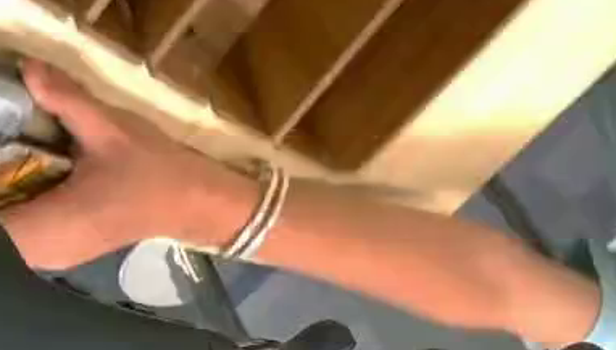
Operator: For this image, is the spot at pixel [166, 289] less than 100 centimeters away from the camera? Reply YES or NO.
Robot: NO
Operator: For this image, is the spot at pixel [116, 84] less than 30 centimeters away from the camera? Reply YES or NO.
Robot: NO
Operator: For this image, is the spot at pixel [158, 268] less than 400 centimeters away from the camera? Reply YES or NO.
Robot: YES
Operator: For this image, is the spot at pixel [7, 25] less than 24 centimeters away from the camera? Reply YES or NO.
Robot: NO
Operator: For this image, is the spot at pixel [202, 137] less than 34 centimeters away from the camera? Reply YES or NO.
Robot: NO
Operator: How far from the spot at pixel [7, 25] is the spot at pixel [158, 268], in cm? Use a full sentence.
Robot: Measured in 3D, the distance from the spot at pixel [158, 268] to the spot at pixel [7, 25] is 146.4 centimeters.
